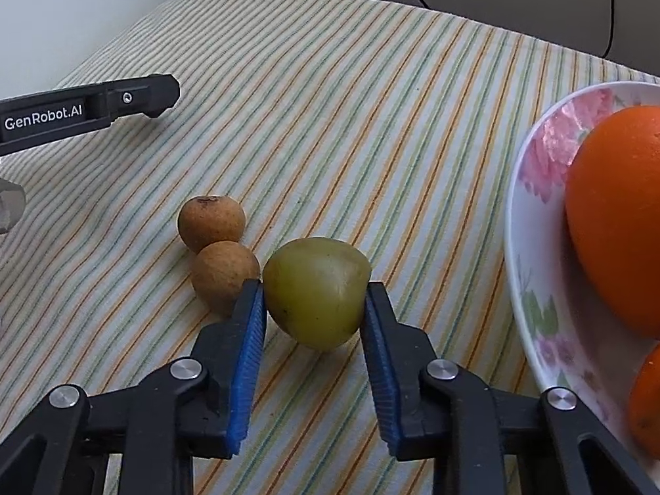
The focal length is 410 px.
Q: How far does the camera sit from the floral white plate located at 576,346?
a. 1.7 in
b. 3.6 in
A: b
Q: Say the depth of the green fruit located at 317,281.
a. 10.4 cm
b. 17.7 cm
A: a
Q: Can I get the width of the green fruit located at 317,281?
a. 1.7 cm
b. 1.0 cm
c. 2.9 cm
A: c
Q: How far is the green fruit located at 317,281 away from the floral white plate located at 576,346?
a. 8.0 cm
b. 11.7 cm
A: a
